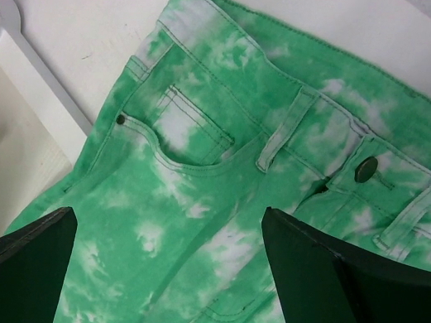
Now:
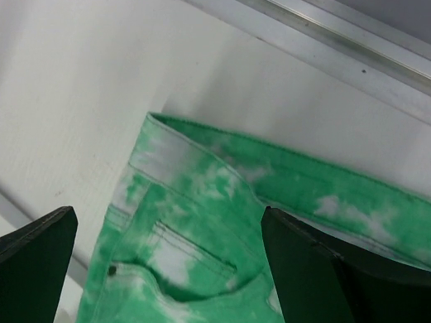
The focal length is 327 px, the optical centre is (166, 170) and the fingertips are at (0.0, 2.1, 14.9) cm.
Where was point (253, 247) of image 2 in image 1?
[254, 112]
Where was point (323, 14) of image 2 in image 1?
out of view
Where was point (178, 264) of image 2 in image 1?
[181, 129]
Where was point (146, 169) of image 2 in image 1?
[172, 27]
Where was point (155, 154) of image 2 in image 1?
[183, 15]
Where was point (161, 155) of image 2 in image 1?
[189, 17]
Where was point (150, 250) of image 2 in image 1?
[159, 112]
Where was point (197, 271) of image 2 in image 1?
[197, 137]
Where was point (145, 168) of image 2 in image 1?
[171, 26]
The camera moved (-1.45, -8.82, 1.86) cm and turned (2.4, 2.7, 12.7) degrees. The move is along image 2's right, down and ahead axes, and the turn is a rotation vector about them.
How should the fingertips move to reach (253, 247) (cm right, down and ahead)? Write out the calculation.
In image 1: (254, 112)
Lens distortion: small
Corrected for the turn = (254, 112) rotated by (-2.4, -2.7, -12.7) degrees = (224, 111)
Parallax in y = 111 - 247 = -136 px
Pixels from centre = 111 - 170 = -59 px
Depth = (focal length × move down - pixels from centre × move ahead) / parallax = (327 × (-8.82) - (-59) × 1.86) / (-136) = (-2884.14 - (-109.74)) / (-136) = -2774.4 / (-136) = 20.4 cm
Right of the camera = (x - centre x) × depth / focal length = (253 - 166) × 20.4 / 327 = 5.4 cm
Down from the camera = (y - centre y) × depth / focal length = (247 - 170) × 20.4 / 327 = 4.8 cm
From the fingertips = (right, down, depth) - fingertips = (5.4, 4.8, 20.4) - (0.0, 2.1, 14.9) = (5.4, 2.7, 5.5) cm
Would the fingertips close on that exact spot? no
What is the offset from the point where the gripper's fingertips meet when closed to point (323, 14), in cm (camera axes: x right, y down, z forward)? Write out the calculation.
In image 1: out of view, so can't triangulate
Depth by eye ≈ 21.7 cm
Right of the camera ≈ 10.5 cm
Down from the camera ≈ -10.5 cm
From the fingertips = (right, down, depth) - fingertips = (10.5, -10.5, 21.7) - (0.0, 2.1, 14.9) = (10.5, -12.6, 6.8) cm
Would the fingertips close on that exact spot? no
